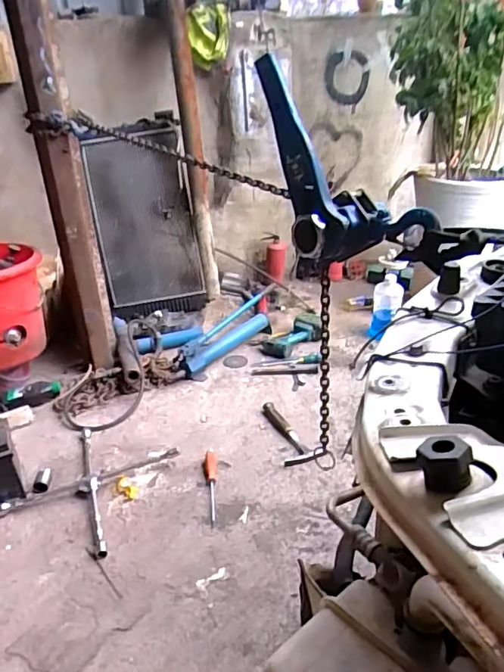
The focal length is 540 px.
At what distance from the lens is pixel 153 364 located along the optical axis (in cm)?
218.2

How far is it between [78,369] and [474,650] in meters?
2.184

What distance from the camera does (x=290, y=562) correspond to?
1293 mm

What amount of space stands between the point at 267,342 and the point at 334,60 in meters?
1.396

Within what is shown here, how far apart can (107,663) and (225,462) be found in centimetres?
66.7

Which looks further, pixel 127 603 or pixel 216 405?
pixel 216 405

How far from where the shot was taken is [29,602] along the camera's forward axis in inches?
49.23

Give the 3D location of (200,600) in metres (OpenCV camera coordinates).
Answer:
(-0.118, 0.600, 1.219)

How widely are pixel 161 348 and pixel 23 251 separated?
0.688 metres

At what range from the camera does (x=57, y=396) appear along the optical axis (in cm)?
204.8

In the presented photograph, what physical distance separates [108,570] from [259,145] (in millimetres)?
2149

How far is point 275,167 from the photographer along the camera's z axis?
2777mm

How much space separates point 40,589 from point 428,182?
207.8 centimetres

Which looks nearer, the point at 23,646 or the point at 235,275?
the point at 23,646

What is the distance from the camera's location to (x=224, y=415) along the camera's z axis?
1.899 meters

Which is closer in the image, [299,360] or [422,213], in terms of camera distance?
[422,213]

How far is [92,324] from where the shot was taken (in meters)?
2.138

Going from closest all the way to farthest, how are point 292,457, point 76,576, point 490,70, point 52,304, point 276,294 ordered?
point 76,576
point 292,457
point 490,70
point 52,304
point 276,294

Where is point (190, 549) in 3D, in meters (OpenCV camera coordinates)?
(-0.155, 0.535, 1.350)

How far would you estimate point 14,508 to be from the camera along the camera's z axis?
153.1 centimetres

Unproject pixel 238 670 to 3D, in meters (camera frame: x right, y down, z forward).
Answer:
(-0.028, 0.666, 1.071)

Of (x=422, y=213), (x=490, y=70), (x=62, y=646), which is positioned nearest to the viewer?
(x=422, y=213)

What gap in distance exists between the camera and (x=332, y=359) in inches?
88.84
